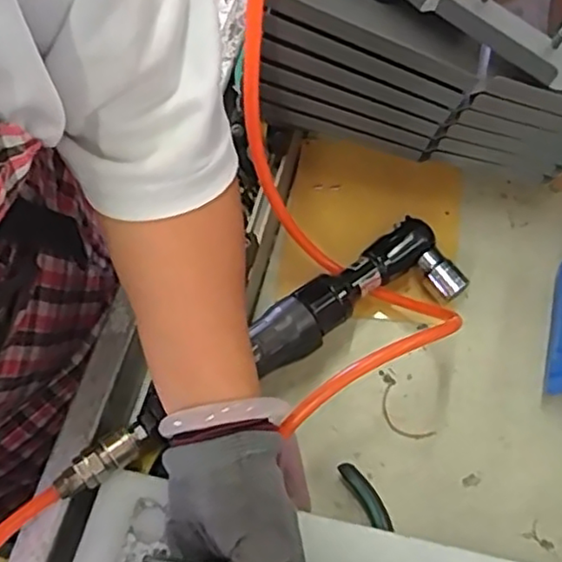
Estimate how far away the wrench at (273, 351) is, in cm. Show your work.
Edges: (60, 496), (438, 248)
True span across the line of sight ≈ 31.4 cm
Span in pixels = √((438 - 60)² + (496 - 248)²) = 452 px
Focal length ≈ 650 px
Distance from the camera = focal length × true span / span in pixels = 650 × 31.4 / 452 = 45.2 cm
